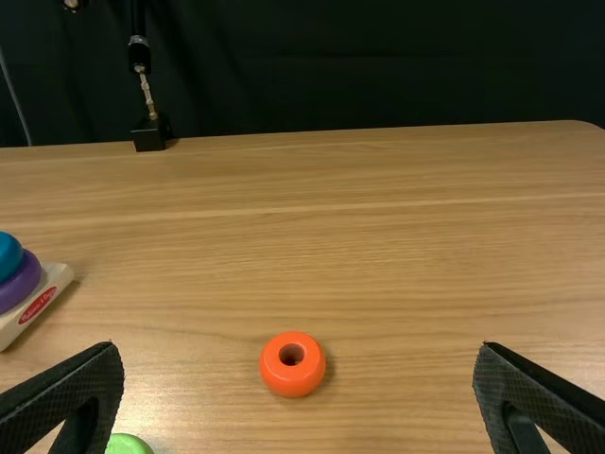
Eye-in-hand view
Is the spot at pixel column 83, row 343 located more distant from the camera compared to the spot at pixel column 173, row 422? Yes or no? Yes
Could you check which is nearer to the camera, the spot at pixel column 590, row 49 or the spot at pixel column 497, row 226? spot at pixel column 497, row 226
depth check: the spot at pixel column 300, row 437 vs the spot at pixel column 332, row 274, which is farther spot at pixel column 332, row 274
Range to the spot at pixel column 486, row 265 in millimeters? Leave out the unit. 329
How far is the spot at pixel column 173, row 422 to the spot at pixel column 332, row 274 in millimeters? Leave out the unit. 169
